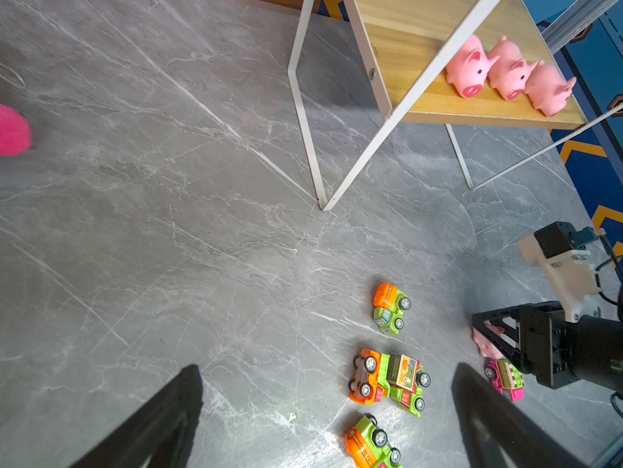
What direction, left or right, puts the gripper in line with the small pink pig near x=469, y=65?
Right.
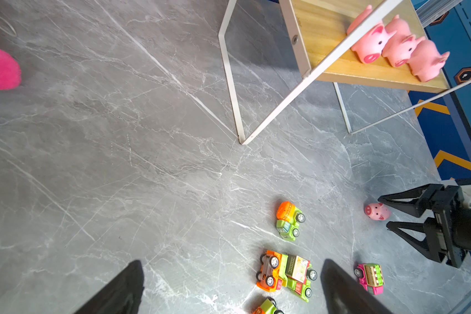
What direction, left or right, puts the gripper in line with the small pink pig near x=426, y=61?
Right.
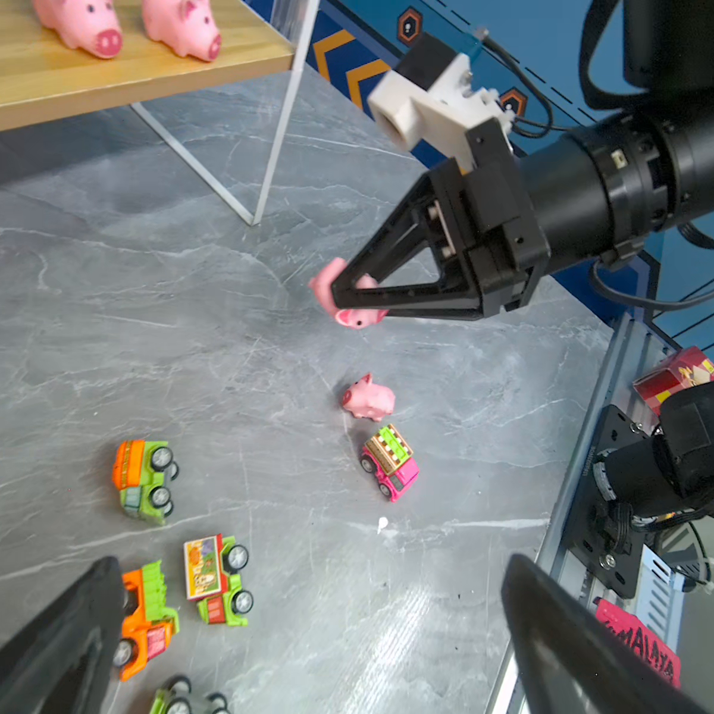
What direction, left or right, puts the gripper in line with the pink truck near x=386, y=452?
Right.
